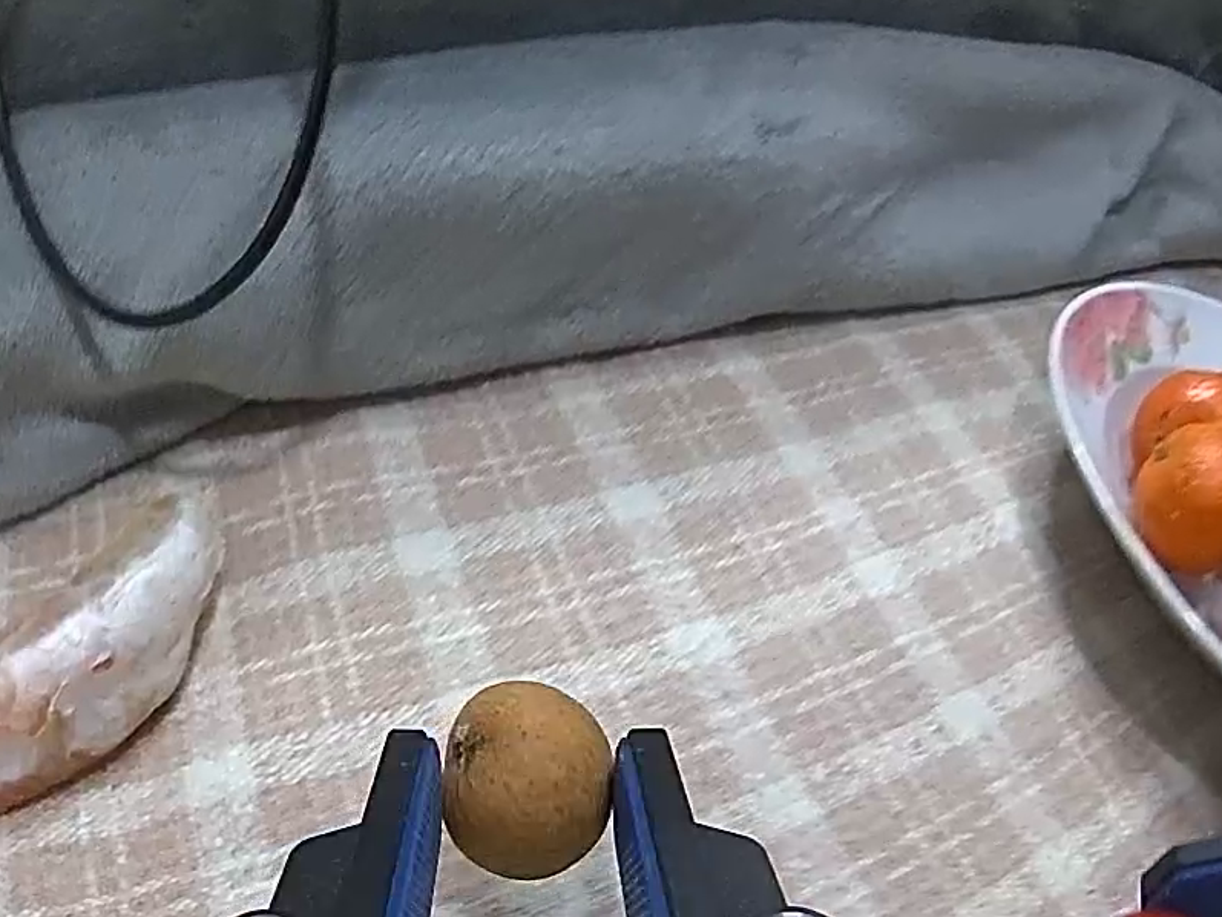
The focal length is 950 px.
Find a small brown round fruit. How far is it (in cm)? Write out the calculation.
Location: (525, 759)
Endpoints: (522, 879), (531, 682)
Size in the image = √((531 - 522)² + (879 - 682)²) = 197 px
True size ≈ 2.7 cm
Distance from the camera = focal length · true size / size in the image = 950 · 2.7 / 197 = 13.0 cm
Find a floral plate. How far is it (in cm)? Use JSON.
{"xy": [1121, 338], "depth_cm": 24.0}
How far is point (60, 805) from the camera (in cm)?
15.0
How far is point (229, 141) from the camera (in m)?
0.182
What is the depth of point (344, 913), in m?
0.084
